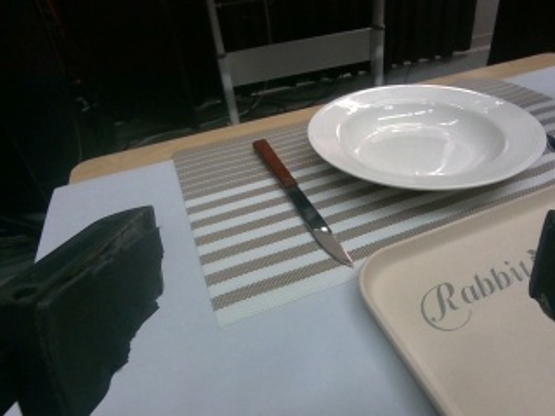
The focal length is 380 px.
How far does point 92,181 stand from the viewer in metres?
0.406

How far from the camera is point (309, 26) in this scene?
195.0 centimetres

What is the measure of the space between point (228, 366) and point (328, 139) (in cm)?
22.3

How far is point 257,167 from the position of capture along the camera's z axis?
387 millimetres

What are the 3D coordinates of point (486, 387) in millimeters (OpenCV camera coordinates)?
(106, 91, 181)

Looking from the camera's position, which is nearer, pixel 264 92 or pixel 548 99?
pixel 548 99

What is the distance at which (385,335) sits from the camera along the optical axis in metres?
0.217

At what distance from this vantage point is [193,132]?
1.779 metres

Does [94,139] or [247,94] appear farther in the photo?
[247,94]

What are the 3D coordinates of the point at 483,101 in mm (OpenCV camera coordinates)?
(217, -113, 379)

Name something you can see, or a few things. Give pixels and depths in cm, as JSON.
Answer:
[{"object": "knife", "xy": [302, 201], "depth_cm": 32.3}, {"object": "white deep plate", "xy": [425, 134], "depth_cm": 38.8}, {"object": "beige tray", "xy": [498, 304], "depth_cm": 21.8}]

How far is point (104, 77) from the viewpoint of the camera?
1749 millimetres

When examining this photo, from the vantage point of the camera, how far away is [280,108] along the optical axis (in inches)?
80.63

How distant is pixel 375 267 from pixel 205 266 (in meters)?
0.124

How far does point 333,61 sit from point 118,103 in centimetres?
103.8

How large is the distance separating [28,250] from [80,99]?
27.69 inches

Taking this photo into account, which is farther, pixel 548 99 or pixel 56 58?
pixel 56 58

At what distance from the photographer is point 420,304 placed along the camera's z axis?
0.226 m
